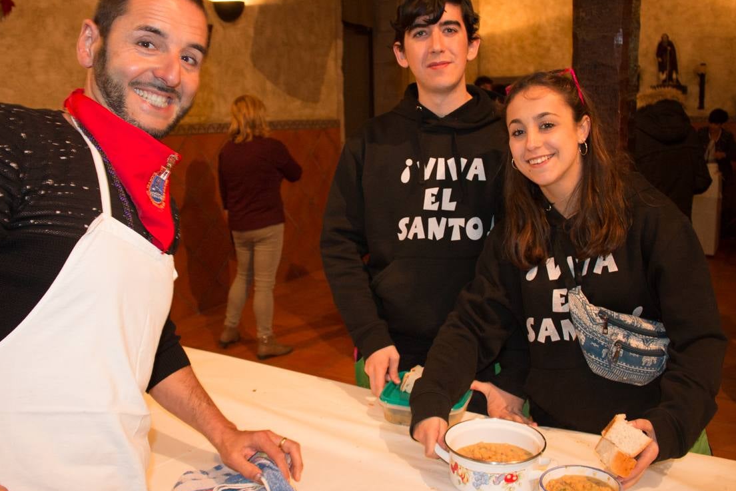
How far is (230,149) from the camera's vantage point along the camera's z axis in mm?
4135

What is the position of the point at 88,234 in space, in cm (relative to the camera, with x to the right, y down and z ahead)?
(-41, -2, 89)

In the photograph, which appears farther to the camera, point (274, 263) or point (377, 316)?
point (274, 263)

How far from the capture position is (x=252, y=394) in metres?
1.68

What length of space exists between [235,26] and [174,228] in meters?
4.43

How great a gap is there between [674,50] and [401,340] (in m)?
7.19

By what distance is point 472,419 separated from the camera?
1.42 metres

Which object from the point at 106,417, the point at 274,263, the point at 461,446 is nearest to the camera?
the point at 106,417

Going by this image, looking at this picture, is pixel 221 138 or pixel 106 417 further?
pixel 221 138

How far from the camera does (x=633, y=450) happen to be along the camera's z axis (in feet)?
3.72

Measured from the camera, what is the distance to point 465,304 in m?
1.61

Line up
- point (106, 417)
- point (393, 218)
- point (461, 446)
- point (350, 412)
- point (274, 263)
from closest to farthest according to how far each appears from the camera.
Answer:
point (106, 417) → point (461, 446) → point (350, 412) → point (393, 218) → point (274, 263)

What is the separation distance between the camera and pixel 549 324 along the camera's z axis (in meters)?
1.52

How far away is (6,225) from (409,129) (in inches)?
49.4

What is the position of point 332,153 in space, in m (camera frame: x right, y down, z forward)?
(-0.37, -0.96, 6.41)

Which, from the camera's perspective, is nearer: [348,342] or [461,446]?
[461,446]

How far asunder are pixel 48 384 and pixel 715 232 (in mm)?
7359

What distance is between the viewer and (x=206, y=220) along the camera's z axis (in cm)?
492

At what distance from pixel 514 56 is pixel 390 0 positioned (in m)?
2.15

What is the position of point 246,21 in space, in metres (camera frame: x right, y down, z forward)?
(-1.03, -1.91, 5.20)

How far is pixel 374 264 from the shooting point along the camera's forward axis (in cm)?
191

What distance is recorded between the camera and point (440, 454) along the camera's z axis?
123 centimetres

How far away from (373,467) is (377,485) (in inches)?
2.7
